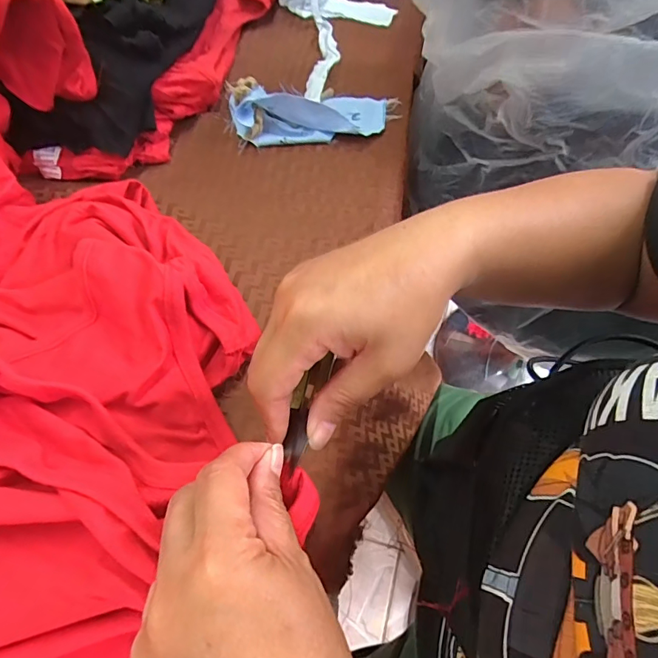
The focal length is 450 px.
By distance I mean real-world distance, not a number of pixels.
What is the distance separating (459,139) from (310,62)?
0.267 metres

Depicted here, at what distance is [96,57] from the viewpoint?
1.542 ft

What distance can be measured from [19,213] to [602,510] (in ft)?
1.649

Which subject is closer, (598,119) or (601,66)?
(601,66)

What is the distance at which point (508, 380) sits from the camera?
94.6 cm

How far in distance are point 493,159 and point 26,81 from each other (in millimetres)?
496

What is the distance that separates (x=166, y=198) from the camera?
480 millimetres

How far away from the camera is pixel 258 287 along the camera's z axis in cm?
42.1

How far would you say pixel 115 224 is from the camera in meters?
0.393

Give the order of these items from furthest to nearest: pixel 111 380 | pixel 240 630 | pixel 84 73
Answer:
pixel 84 73 → pixel 111 380 → pixel 240 630

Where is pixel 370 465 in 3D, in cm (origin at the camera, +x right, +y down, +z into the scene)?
(3.3, 10.7, 35.2)

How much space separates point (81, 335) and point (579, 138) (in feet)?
1.612

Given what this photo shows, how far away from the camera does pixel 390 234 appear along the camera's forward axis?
0.219 metres

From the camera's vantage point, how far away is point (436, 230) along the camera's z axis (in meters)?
0.215

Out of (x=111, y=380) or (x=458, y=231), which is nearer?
(x=458, y=231)

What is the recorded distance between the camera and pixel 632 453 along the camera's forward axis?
188 mm

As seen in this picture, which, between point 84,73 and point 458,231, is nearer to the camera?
point 458,231

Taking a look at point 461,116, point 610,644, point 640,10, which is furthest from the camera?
point 461,116

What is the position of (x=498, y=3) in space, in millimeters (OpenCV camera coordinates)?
(162, -309, 427)

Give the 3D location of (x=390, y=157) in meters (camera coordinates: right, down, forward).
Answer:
(0.069, -0.195, 0.511)

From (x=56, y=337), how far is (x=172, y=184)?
0.225 meters

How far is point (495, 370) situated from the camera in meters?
1.040

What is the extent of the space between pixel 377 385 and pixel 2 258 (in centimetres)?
39.0
